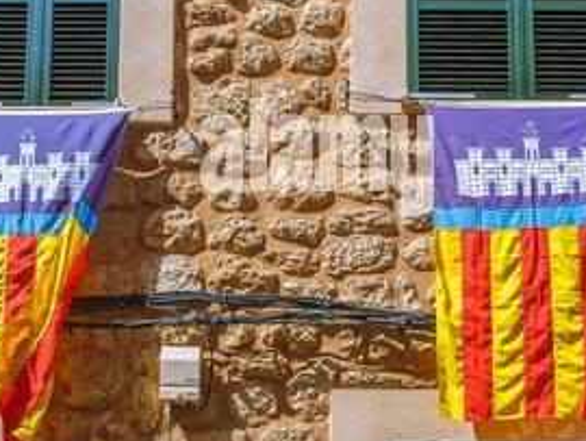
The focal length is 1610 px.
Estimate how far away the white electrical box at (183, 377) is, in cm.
669.5
